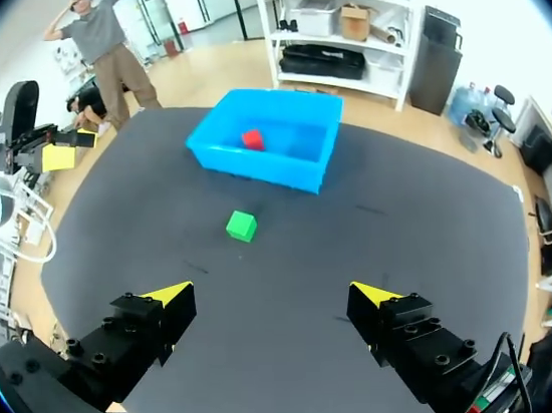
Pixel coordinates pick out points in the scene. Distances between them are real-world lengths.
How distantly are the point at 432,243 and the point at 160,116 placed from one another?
0.700 metres

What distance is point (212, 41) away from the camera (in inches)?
106.82

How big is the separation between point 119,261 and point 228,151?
28.3 cm

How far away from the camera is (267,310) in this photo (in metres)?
0.248

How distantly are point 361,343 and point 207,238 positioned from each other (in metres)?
0.265

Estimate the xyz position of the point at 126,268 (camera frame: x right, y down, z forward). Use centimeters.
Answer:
(-26.5, 10.7, 29.8)

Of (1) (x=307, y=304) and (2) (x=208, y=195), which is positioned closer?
(1) (x=307, y=304)

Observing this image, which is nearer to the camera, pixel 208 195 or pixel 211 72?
pixel 208 195

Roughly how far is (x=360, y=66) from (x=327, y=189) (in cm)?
162.1

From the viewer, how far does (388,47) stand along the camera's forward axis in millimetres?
1008

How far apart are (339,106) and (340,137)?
71 millimetres

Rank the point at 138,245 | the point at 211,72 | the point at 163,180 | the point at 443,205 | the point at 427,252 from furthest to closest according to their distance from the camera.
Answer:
the point at 211,72 → the point at 163,180 → the point at 138,245 → the point at 443,205 → the point at 427,252

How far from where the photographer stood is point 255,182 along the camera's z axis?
0.347 metres

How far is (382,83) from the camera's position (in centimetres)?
133.0

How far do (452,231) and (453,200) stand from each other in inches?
2.41

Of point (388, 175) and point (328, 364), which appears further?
point (388, 175)

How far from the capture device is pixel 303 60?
144.4 cm

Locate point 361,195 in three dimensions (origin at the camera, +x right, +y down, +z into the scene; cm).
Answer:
(13.2, -1.7, 30.9)

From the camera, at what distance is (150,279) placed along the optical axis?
0.939 ft

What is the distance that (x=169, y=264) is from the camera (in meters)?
0.296

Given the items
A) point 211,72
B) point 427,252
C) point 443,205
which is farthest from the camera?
point 211,72

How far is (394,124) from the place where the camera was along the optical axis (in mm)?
1343

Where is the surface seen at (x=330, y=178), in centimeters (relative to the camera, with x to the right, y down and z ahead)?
(8.7, -4.4, 33.1)
